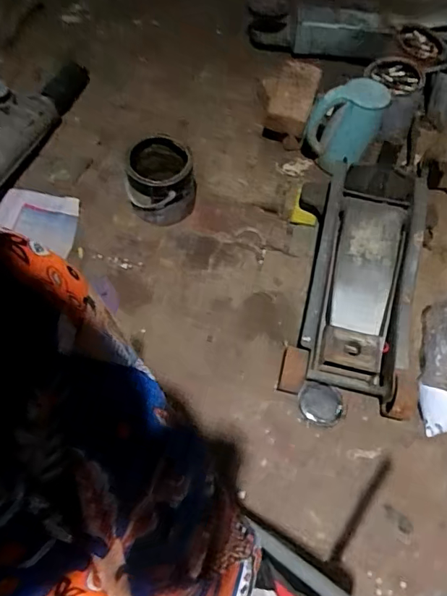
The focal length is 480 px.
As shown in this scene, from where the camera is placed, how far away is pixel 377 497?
0.893 metres

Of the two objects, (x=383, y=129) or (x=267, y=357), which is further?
(x=383, y=129)

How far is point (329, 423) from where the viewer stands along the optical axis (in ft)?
3.138

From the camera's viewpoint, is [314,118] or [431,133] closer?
[314,118]

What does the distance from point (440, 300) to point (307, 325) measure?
385 mm

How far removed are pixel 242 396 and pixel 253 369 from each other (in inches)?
2.46

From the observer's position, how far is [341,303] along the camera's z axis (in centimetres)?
100.7

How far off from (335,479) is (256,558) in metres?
0.615

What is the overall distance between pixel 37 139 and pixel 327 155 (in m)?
0.749

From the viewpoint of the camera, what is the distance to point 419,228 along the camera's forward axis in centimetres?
103.8

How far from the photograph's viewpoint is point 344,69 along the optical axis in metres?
1.474

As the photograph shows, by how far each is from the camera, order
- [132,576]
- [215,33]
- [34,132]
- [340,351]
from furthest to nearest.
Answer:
1. [215,33]
2. [34,132]
3. [340,351]
4. [132,576]

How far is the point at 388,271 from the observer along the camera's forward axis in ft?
3.304

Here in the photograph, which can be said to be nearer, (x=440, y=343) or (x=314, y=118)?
(x=440, y=343)

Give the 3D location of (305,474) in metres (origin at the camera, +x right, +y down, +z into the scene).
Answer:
(0.155, 0.335, 0.904)

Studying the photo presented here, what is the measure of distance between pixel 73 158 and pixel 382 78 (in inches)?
33.50

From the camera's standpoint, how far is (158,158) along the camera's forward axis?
3.843 ft

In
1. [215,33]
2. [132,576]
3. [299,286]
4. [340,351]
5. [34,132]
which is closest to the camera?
[132,576]

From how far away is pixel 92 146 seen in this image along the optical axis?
1315 millimetres

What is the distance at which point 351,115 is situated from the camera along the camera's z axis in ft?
3.775

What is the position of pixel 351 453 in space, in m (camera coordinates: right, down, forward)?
(0.248, 0.303, 0.929)

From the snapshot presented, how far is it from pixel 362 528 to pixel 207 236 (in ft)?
2.339

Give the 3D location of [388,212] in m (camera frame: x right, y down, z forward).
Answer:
(0.368, -0.191, 1.062)
